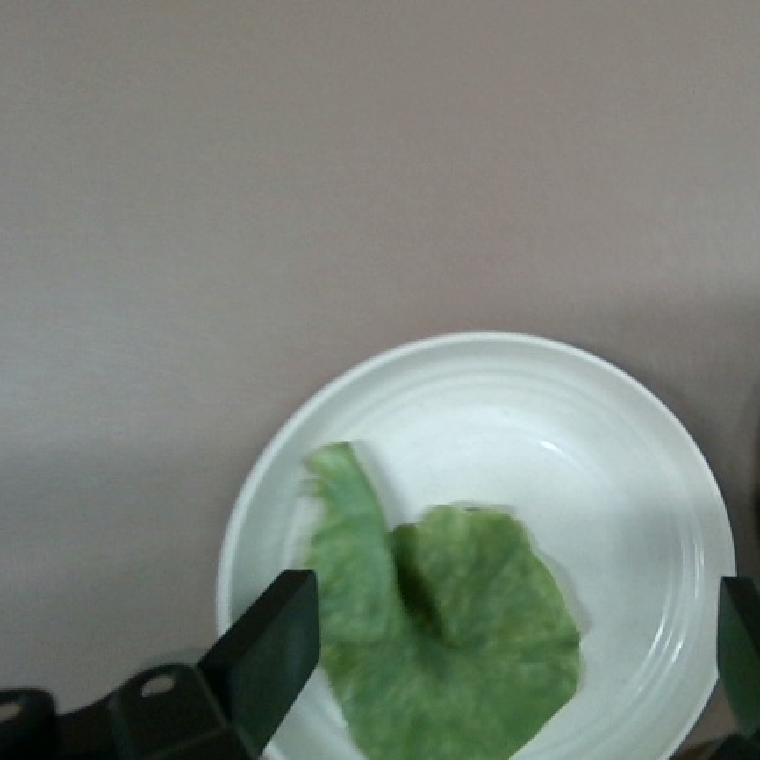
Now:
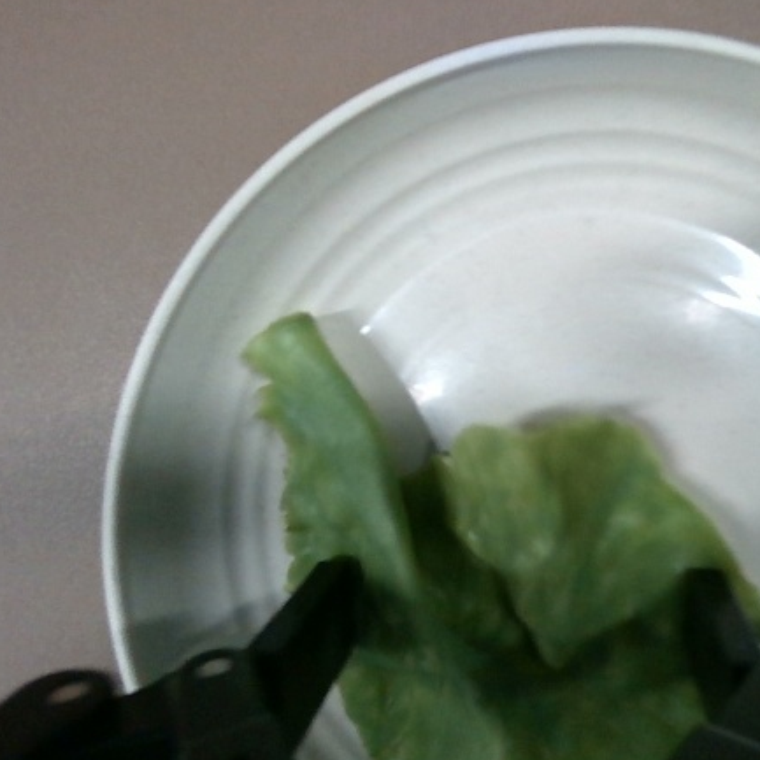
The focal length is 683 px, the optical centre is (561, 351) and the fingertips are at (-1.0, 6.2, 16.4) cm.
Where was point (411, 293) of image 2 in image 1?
[405, 435]
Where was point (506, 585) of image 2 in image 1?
[438, 592]
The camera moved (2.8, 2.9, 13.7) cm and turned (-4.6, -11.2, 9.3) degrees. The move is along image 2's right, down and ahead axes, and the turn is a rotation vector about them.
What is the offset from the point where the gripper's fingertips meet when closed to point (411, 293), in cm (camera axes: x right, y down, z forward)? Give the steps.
Same point in image 1: (405, 435)
Lens distortion: small
With the camera's turn undone = (405, 435) rotated by (4.6, 11.2, -9.3) degrees = (552, 391)
Shift in x = 552 - 411 = 141 px
Pixels from centre = 552 - 561 = -9 px
Depth = (focal length * move right - pixels from centre * move ahead) / shift = (683 * 2.8 - (-9) * 13.7) / 141 = (1912.4 - (-123.3)) / 141 = 2035.7 / 141 = 14.4 cm
Right of the camera = (x - centre x) * depth / focal length = (411 - 561) * 14.4 / 683 = -3.2 cm
Down from the camera = (y - centre y) * depth / focal length = (293 - 351) * 14.4 / 683 = -1.2 cm
Offset = (right, down, depth) - fingertips = (-3.2, -1.2, 14.4) - (-1.0, 6.2, 16.4) = (-2.2, -7.4, -2.0) cm
Would the fingertips close on that exact spot? no
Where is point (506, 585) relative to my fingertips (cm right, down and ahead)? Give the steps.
Same point in image 1: (438, 592)
Lens distortion: small
With the camera's turn undone = (438, 592) rotated by (4.6, 11.2, -9.3) degrees = (608, 535)
Shift in x = 608 - 506 = 102 px
Pixels from centre = 608 - 561 = 47 px
Depth = (focal length * move right - pixels from centre * move ahead) / shift = (683 * 2.8 - 47 * 13.7) / 102 = (1912.4 - 643.9) / 102 = 1268.5 / 102 = 12.4 cm
Right of the camera = (x - centre x) * depth / focal length = (506 - 561) * 12.4 / 683 = -1.0 cm
Down from the camera = (y - centre y) * depth / focal length = (585 - 351) * 12.4 / 683 = 4.2 cm
Offset = (right, down, depth) - fingertips = (-1.0, 4.2, 12.4) - (-1.0, 6.2, 16.4) = (0.0, -2.0, -4.0) cm
Would the fingertips close on that exact spot? no
